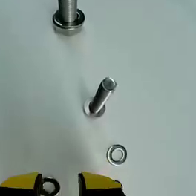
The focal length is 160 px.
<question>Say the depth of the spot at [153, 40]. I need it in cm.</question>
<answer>19.8cm.</answer>
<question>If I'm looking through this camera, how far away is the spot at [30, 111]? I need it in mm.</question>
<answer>136mm.</answer>
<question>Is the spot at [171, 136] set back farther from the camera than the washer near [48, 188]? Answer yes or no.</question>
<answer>Yes.</answer>
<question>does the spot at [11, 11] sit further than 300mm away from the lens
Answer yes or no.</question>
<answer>No.</answer>
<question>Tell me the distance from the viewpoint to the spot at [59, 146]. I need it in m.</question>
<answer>0.131m.</answer>
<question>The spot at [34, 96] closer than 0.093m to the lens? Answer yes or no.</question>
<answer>No.</answer>
